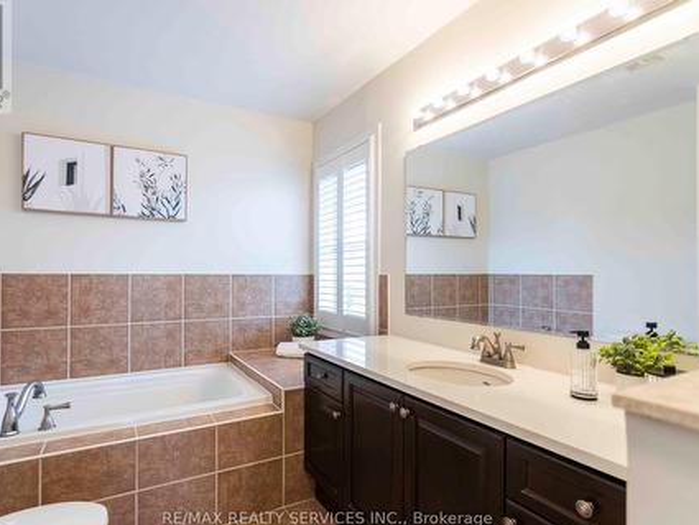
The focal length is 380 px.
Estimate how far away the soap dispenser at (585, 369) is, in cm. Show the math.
Opposite edges: (584, 330), (584, 400)
True span ≈ 22.0 cm
Span in the image = 400 - 330 = 70 px
Distance = focal length * true span / span in the image = 380 * 22.0 / 70 = 119.4 cm
